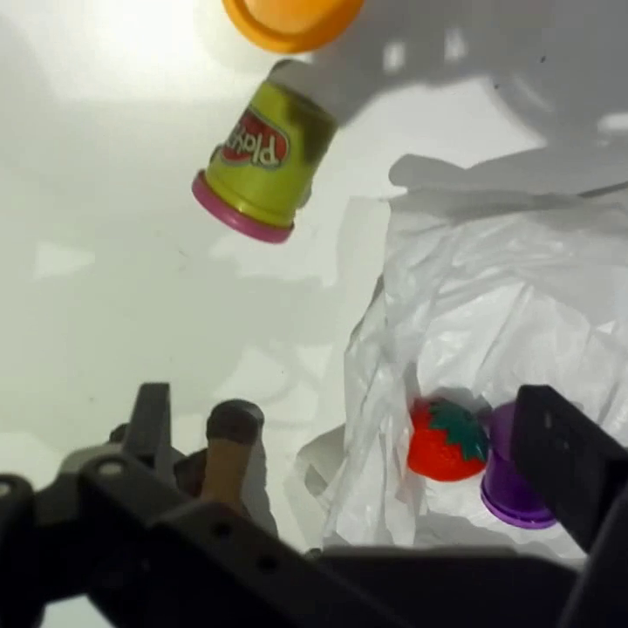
### If the arm on the image's left takes whichever of the two is further left, which does it take, the pink-lidded yellow cup or the strawberry located at (447, 452)?
the pink-lidded yellow cup

### Trimming a strip off just one side edge, which side, right or left, would you crop to cut out the pink-lidded yellow cup but keep the strawberry located at (447, 452)?
left

